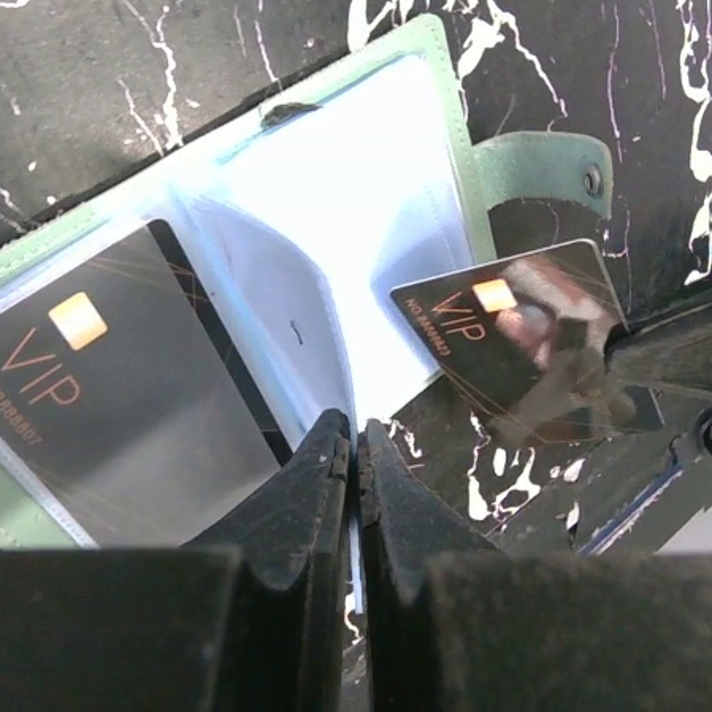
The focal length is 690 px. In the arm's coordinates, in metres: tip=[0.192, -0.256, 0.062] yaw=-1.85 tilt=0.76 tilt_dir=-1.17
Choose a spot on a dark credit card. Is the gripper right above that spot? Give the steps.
Dark credit card: at (511, 319)
Going straight down, the gripper lands at: (261, 355)
Offset right in the picture ≈ 0.058 m
Offset up in the picture ≈ 0.007 m
Picture right, in the arm's axes = (cos(yaw), sin(yaw)) = (cos(-1.85), sin(-1.85)) = (-0.276, -0.961)
Picture up, in the arm's axes = (-sin(yaw), cos(yaw)) = (0.961, -0.276)
Move = offset right × picture right + offset up × picture up = 0.058 × (-0.276, -0.961) + 0.007 × (0.961, -0.276) = (-0.009, -0.058) m
New position = tip + move = (0.192, -0.256) + (-0.009, -0.058) = (0.183, -0.314) m
Length of the move = √((-0.009)² + (-0.058)²) = 0.059 m
Lined up (within 0.02 m)? 0.059 ≥ 0.02, so no
